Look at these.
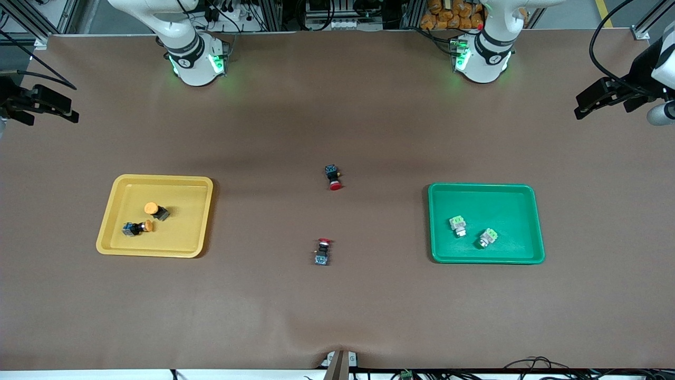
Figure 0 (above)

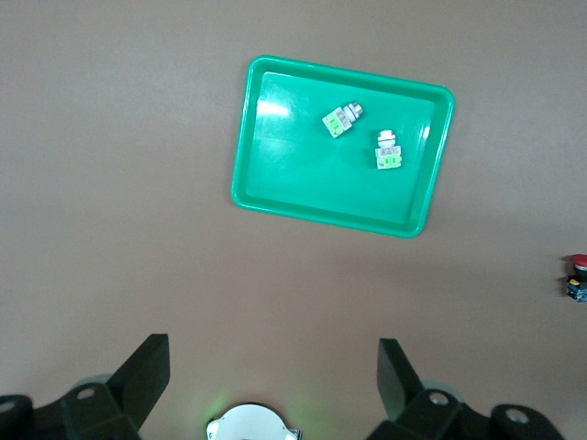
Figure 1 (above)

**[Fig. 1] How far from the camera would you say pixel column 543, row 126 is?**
59.0cm

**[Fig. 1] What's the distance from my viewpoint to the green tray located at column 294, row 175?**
62.4cm

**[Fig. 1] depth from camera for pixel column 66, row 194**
64.8cm

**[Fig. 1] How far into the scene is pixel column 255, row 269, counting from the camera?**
66.5cm

